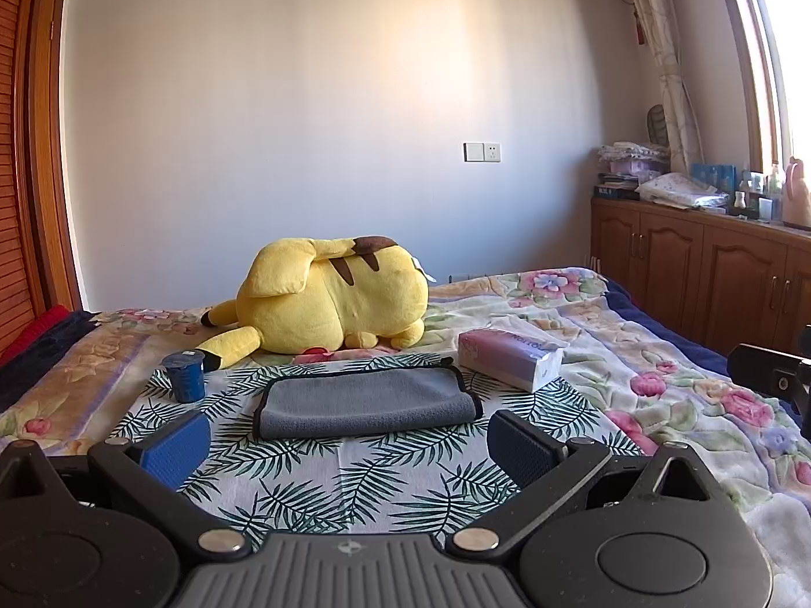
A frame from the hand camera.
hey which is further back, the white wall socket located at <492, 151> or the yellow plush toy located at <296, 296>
the white wall socket
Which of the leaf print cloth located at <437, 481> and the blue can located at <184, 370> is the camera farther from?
the blue can
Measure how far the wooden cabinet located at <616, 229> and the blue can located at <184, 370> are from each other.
181.9 cm
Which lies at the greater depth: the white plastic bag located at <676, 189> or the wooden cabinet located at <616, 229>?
the wooden cabinet
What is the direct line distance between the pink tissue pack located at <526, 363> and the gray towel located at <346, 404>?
26.4 cm
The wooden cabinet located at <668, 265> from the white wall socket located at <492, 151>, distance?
89.9 cm
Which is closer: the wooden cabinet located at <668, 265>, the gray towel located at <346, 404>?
the gray towel
